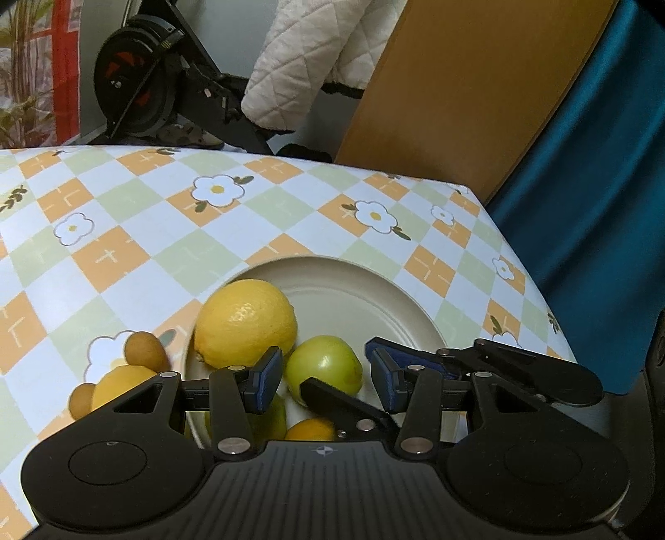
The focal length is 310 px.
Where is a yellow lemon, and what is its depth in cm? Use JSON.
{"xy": [245, 317], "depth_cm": 16.8}
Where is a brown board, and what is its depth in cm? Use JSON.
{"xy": [469, 79], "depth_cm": 39.7}
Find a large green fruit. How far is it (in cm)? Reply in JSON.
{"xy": [326, 359], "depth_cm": 17.2}
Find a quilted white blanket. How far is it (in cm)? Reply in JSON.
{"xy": [317, 42], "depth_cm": 49.9}
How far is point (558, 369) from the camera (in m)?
0.133
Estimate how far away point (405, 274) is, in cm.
31.3
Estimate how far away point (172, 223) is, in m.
0.259
